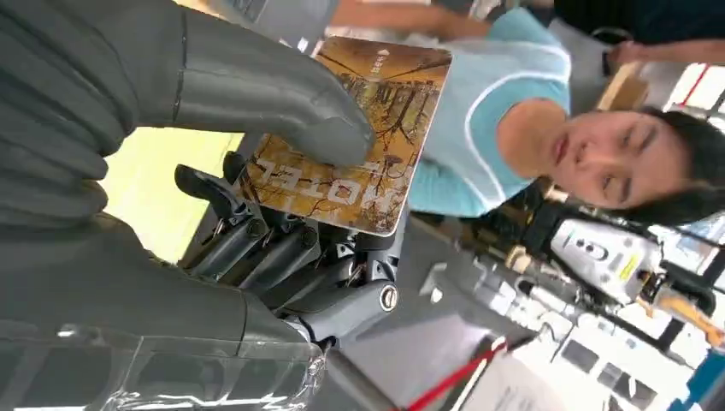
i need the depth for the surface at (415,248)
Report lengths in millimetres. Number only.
2965
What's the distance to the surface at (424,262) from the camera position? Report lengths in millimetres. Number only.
3223
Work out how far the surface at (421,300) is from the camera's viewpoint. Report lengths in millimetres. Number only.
3536
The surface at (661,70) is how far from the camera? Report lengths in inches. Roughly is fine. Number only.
95
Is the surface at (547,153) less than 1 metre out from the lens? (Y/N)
Y
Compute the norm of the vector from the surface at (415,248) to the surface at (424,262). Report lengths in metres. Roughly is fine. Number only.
0.32
